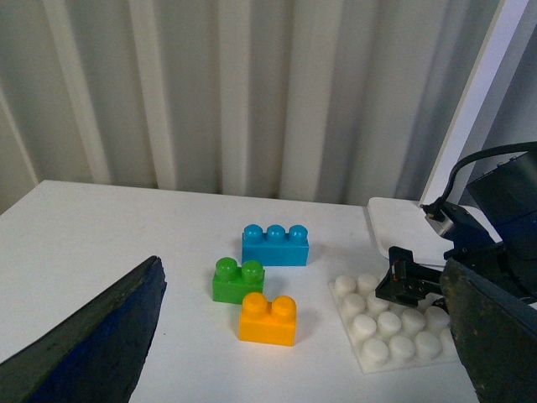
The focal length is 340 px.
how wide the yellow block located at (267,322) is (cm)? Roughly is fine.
6 centimeters.
